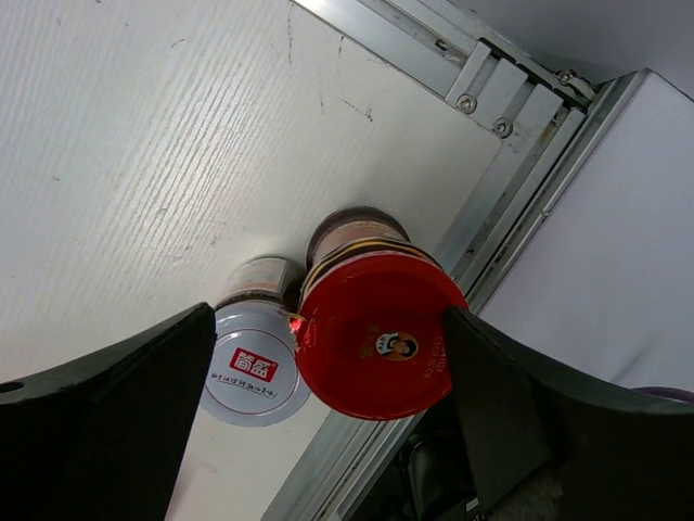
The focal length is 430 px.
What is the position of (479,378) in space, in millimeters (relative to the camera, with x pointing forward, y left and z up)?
(109, -34, -29)

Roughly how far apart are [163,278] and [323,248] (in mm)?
124

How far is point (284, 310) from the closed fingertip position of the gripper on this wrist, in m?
0.052

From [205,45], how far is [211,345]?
0.613ft

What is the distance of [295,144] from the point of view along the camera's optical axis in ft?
0.857

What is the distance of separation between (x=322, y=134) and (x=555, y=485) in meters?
0.230

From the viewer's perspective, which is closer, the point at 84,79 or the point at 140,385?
the point at 140,385

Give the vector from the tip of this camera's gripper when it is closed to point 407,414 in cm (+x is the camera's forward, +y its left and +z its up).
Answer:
(1.2, -2.9, -3.9)

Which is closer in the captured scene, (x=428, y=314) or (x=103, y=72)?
(x=428, y=314)

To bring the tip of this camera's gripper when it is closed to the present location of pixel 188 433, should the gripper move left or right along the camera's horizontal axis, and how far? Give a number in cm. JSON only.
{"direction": "left", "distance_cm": 4.1}

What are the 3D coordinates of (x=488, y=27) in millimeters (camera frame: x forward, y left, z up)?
(274, -92, 156)

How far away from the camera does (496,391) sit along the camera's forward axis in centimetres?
9.8

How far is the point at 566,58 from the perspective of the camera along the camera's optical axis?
275mm

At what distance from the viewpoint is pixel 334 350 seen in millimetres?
150

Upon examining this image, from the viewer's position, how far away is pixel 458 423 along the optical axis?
309 millimetres

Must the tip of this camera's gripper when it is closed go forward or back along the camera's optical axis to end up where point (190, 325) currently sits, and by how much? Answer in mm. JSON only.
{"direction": "back", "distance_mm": 23}

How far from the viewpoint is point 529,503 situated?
0.081 meters

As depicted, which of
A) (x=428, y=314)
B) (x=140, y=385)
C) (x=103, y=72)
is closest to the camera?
(x=140, y=385)

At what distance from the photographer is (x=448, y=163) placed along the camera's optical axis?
27.0 centimetres

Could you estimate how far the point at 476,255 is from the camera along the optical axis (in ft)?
1.007

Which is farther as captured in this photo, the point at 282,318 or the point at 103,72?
the point at 103,72

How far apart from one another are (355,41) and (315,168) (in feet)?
0.257

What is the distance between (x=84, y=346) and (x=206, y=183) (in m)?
0.144

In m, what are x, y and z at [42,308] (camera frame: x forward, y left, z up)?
(0.281, 0.204, -0.028)

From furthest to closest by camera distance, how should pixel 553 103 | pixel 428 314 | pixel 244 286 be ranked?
pixel 553 103 > pixel 244 286 > pixel 428 314

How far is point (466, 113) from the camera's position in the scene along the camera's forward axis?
10.94 inches

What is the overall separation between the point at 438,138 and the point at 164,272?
0.647 feet
